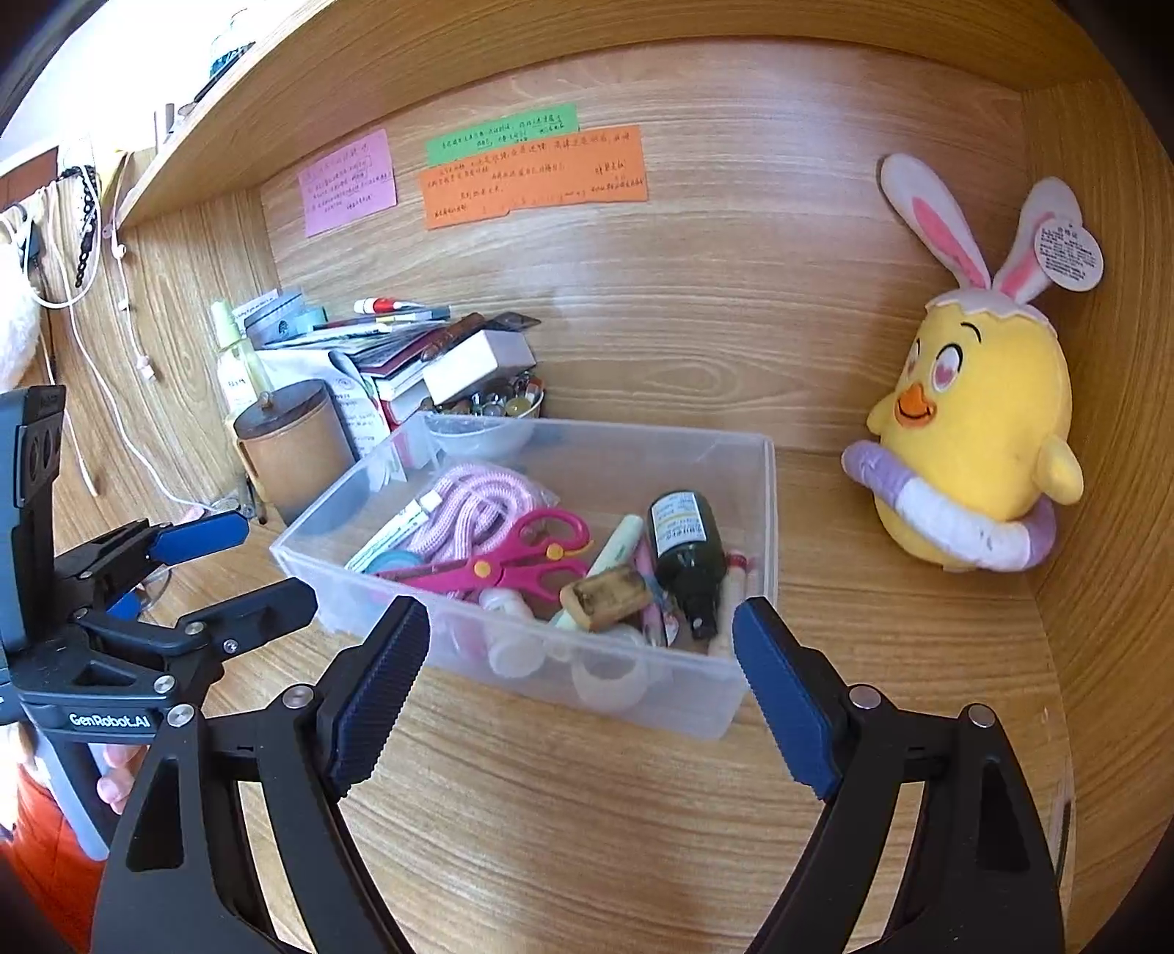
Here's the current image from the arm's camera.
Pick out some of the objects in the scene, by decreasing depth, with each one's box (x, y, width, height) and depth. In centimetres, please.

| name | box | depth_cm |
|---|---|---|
| pink paper note | [299, 128, 98, 110] | 34.7 |
| white bowl | [424, 392, 120, 69] | 33.0 |
| clear plastic bin | [272, 414, 505, 324] | 30.7 |
| brown cylindrical container | [233, 380, 121, 145] | 30.2 |
| orange paper note | [419, 125, 229, 104] | 28.5 |
| pink white rope | [404, 463, 144, 100] | 28.1 |
| green paper note | [426, 103, 154, 64] | 27.1 |
| pink scissors | [376, 508, 215, 94] | 25.2 |
| dark green bottle | [649, 489, 77, 152] | 23.3 |
| wooden block eraser | [560, 566, 92, 66] | 20.2 |

